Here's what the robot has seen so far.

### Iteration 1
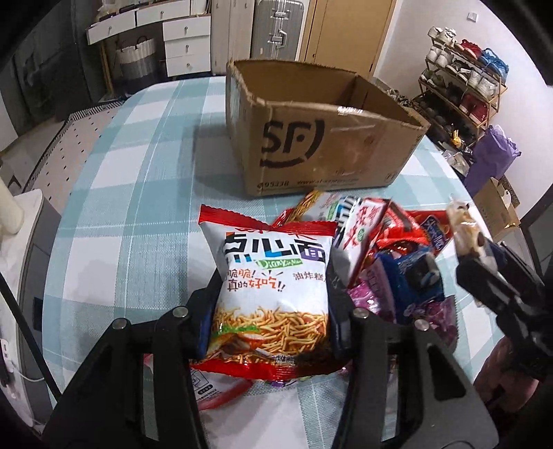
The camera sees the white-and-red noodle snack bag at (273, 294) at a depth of three inches.
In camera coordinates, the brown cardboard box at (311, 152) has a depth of seven inches.

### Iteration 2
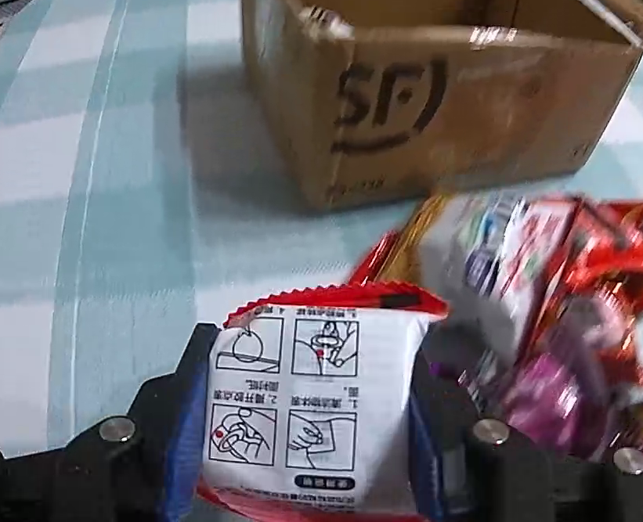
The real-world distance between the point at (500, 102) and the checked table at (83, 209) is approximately nine inches.
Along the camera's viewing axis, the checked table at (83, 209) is ten inches out.
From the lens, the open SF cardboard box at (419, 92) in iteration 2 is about eight inches away.

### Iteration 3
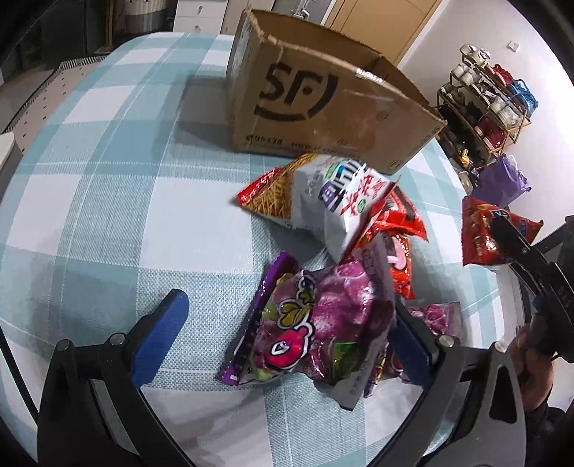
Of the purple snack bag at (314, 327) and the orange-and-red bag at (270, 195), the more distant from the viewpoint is the orange-and-red bag.
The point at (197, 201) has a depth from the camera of six inches.

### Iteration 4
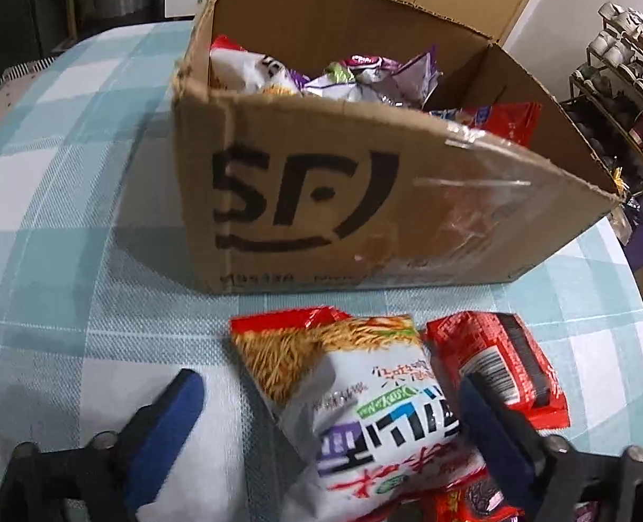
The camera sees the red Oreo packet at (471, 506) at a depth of four inches.
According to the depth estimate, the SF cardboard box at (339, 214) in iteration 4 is four inches from the camera.
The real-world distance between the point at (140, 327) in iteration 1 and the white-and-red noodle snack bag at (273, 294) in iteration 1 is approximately two inches.
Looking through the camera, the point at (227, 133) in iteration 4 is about three inches away.
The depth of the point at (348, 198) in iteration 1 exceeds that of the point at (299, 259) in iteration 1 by three inches.
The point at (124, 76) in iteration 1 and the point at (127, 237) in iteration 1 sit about seventy-one inches from each other.
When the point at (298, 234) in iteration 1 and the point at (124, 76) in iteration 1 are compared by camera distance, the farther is the point at (124, 76) in iteration 1.
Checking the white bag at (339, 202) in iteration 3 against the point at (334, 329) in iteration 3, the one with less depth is the point at (334, 329) in iteration 3.
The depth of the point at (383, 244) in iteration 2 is nine inches.
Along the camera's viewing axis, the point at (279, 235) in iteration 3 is seven inches out.
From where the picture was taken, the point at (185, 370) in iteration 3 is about four inches away.
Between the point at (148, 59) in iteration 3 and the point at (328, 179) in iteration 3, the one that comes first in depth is the point at (328, 179) in iteration 3.
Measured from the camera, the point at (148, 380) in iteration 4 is five inches away.
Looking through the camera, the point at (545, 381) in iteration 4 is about five inches away.
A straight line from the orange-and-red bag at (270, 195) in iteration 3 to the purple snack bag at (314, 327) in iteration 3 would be four inches long.
